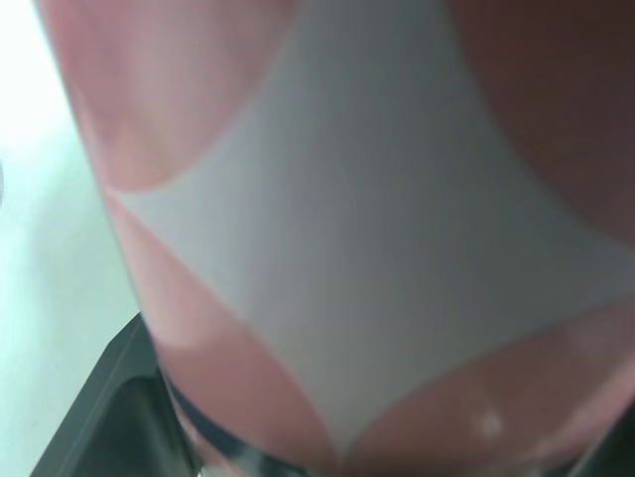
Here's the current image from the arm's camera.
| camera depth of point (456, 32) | 5.1 cm |
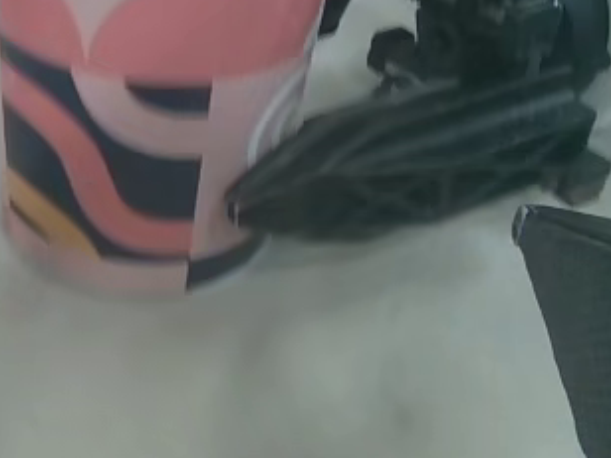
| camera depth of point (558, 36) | 19.0 cm |
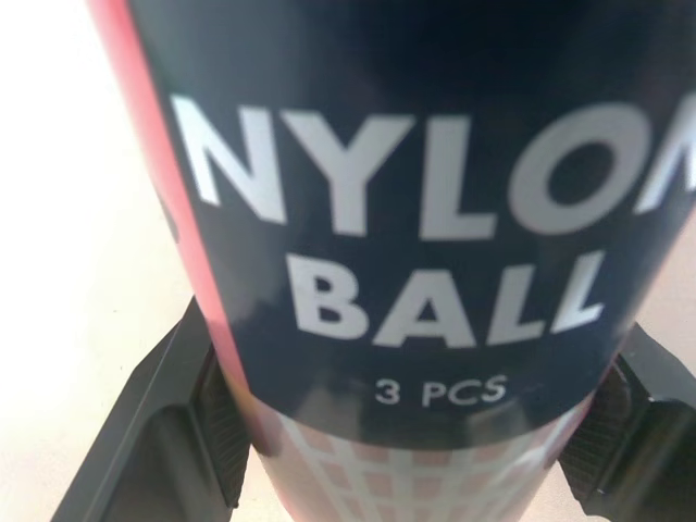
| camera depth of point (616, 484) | 6.0 cm |
